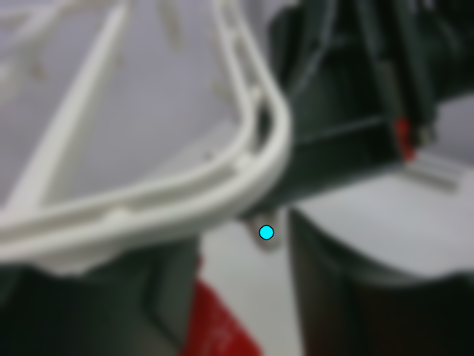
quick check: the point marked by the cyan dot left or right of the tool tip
Right.
